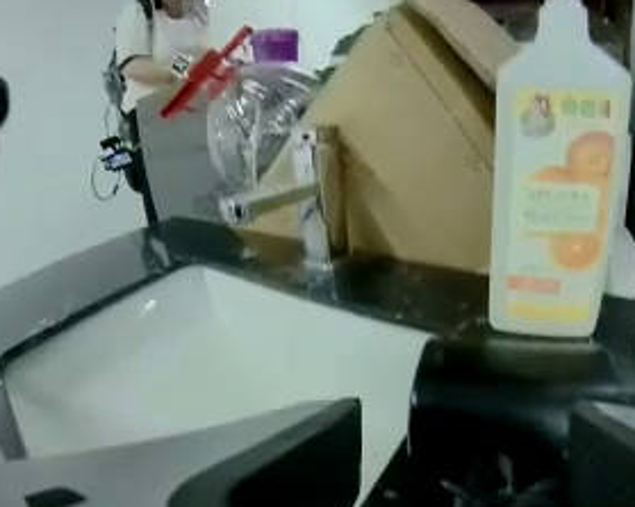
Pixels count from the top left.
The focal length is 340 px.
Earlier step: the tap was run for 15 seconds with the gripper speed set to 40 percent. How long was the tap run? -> The tap was run for 15 seconds.
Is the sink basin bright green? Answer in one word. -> No
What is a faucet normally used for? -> It is used to turn running water on and off.
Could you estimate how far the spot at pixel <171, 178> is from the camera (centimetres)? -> 101.6 cm.
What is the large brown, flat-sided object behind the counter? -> A cardboard box
